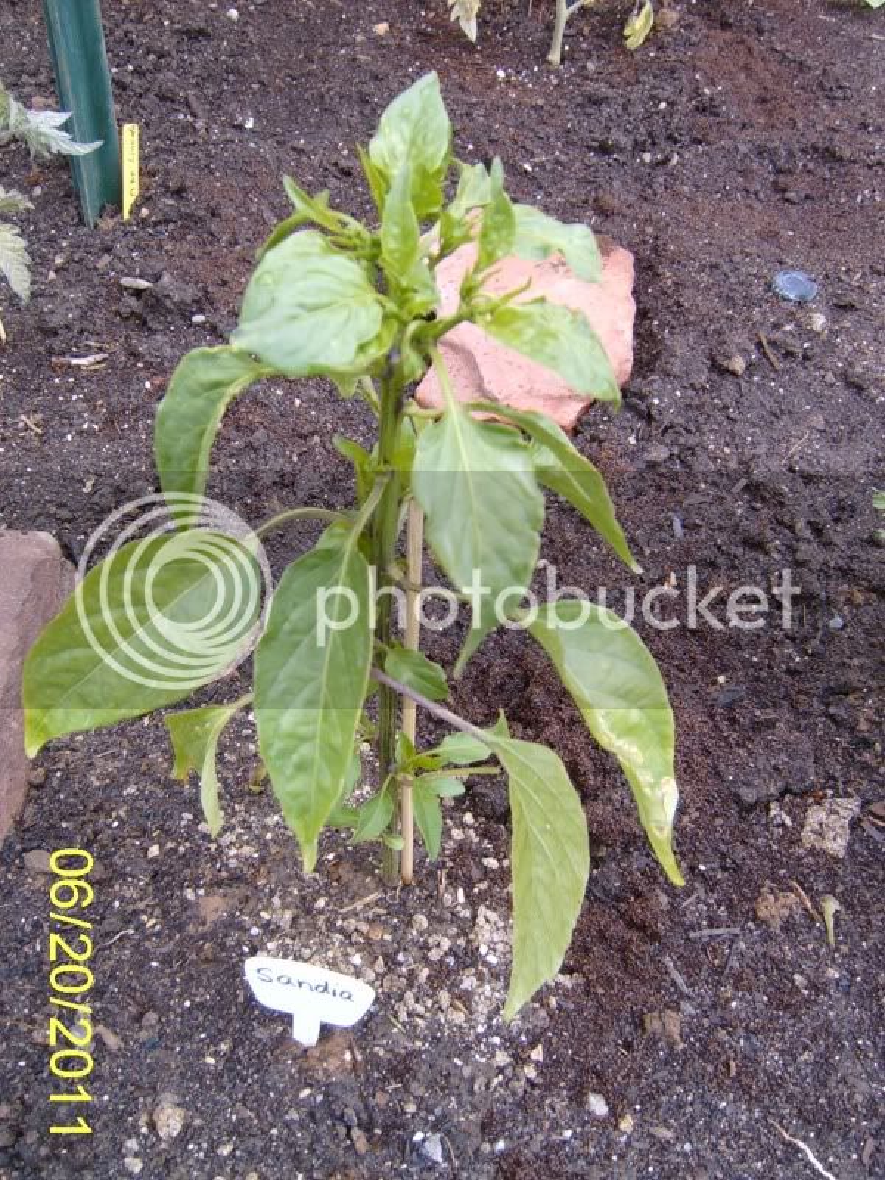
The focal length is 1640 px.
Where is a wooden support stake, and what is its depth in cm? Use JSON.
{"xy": [409, 704], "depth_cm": 68.3}
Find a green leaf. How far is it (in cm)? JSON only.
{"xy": [314, 685], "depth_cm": 56.2}
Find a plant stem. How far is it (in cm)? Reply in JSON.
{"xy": [381, 565], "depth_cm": 61.1}
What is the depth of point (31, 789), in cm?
81.8
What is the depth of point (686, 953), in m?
0.775
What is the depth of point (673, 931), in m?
0.782
